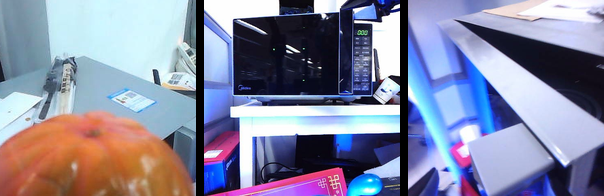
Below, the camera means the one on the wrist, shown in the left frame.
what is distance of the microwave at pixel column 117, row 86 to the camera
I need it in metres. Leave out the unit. 0.505
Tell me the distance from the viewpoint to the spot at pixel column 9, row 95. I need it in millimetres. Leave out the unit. 470
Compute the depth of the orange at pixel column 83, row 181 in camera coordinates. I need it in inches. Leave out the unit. 2.9
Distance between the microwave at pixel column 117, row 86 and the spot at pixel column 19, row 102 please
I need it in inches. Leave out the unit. 6.1
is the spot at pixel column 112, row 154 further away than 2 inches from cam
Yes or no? yes
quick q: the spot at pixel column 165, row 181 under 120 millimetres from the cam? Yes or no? yes
